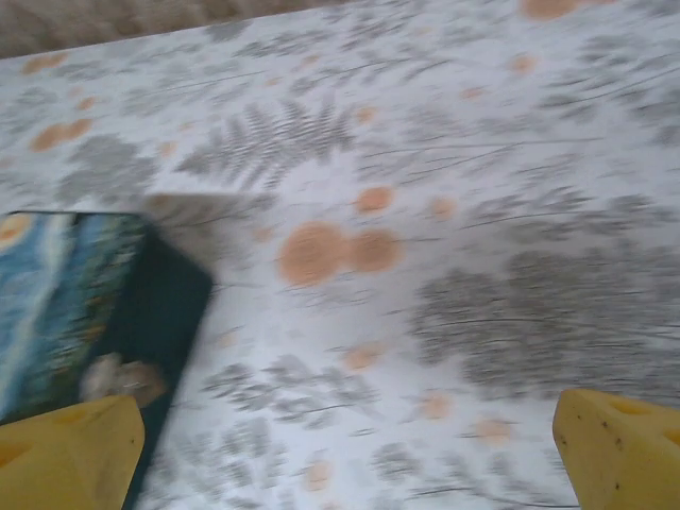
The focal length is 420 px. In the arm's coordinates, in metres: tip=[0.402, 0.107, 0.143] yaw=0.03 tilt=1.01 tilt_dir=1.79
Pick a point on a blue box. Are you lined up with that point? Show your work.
Blue box: pixel (64, 288)
Where the gripper would land if it went straight down: (422, 459)
Gap right in the picture ≈ -0.170 m
Gap up in the picture ≈ 0.082 m
Picture right, in the arm's axes = (cos(yaw), sin(yaw)) = (cos(0.03), sin(0.03)) = (1.000, 0.030)
Picture up, in the arm's axes = (-sin(yaw), cos(yaw)) = (-0.030, 1.000)
Move = gap right × picture right + gap up × picture up = -0.170 × (1.000, 0.030) + 0.082 × (-0.030, 1.000) = (-0.172, 0.077) m
Target = tip + move = (0.402, 0.107) + (-0.172, 0.077) = (0.230, 0.184) m
Distance to move = √((-0.172)² + 0.077²) = 0.188 m
Lined up (within 0.02 m)? 0.188 ≥ 0.02, so no
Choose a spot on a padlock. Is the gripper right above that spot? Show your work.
Padlock: pixel (122, 378)
Where the gripper would land if it went straight down: (422, 459)
Gap right in the picture ≈ -0.144 m
Gap up in the picture ≈ 0.039 m
Picture right, in the arm's axes = (cos(yaw), sin(yaw)) = (cos(0.03), sin(0.03)) = (1.000, 0.030)
Picture up, in the arm's axes = (-sin(yaw), cos(yaw)) = (-0.030, 1.000)
Move = gap right × picture right + gap up × picture up = -0.144 × (1.000, 0.030) + 0.039 × (-0.030, 1.000) = (-0.145, 0.035) m
Target = tip + move = (0.402, 0.107) + (-0.145, 0.035) = (0.257, 0.142) m
Distance to move = √((-0.145)² + 0.035²) = 0.149 m
Lined up (within 0.02 m)? 0.149 ≥ 0.02, so no
